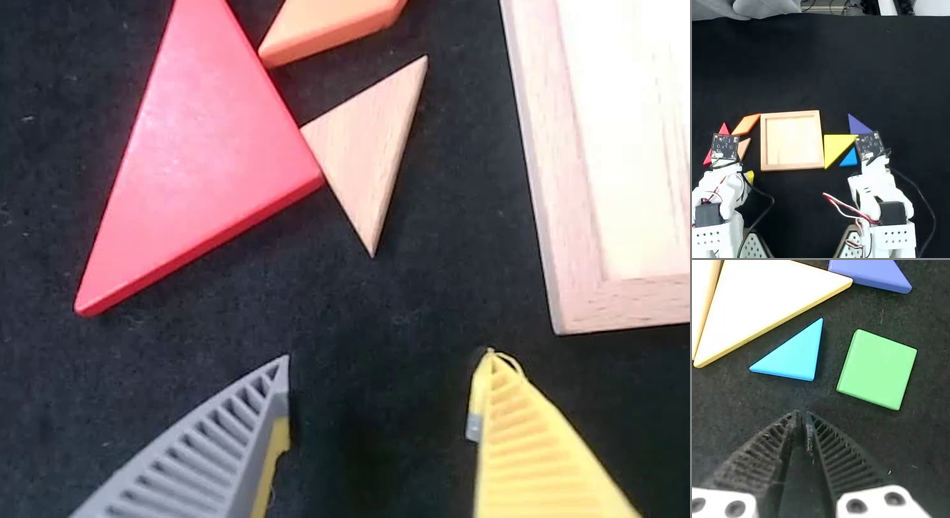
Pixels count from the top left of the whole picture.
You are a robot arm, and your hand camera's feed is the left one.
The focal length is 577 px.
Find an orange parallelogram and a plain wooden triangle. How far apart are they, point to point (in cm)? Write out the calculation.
Orange parallelogram: at (339, 14), depth: about 13.8 cm
Plain wooden triangle: at (370, 145), depth: about 13.9 cm
Gap across the image: about 3.2 cm
Depth gap = 13.9 - 13.8 = 0.1 cm
Straight-line distance = sqrt(gap across the image^2 + depth gap^2) = sqrt(3.2^2 + 0.1^2) = 3.2 cm
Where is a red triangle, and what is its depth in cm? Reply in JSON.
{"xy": [190, 153], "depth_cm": 14.0}
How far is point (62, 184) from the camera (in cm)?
14.9
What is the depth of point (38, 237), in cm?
14.8
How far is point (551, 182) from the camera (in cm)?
12.7
